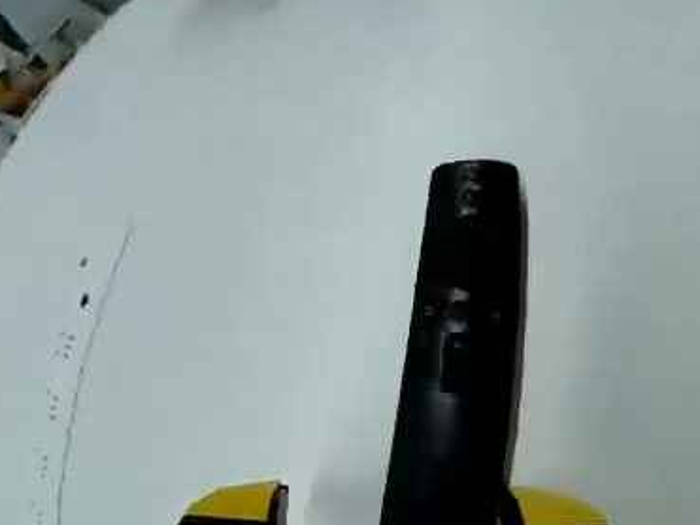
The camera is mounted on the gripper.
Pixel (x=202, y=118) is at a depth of 26.9 centimeters.
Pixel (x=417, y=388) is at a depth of 12.9 centimeters.
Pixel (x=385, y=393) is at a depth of 14.6 centimeters.
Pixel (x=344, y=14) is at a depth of 27.7 centimeters.
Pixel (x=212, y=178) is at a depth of 23.3 centimeters.
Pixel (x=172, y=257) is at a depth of 21.6 centimeters.
